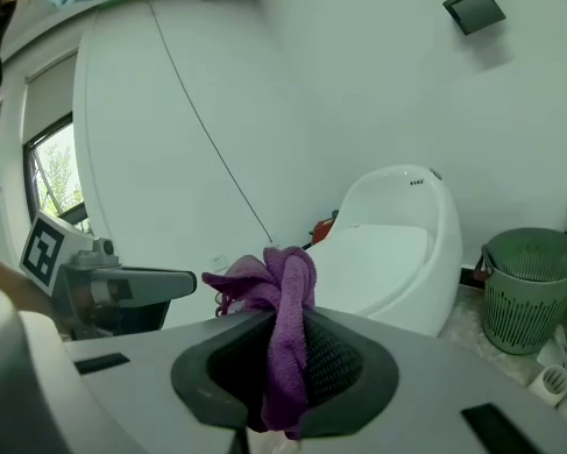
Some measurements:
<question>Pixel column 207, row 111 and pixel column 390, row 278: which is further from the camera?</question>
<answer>pixel column 207, row 111</answer>
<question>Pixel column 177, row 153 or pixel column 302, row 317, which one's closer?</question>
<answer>pixel column 302, row 317</answer>
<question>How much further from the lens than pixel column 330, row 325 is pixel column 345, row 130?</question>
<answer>84.6 centimeters</answer>
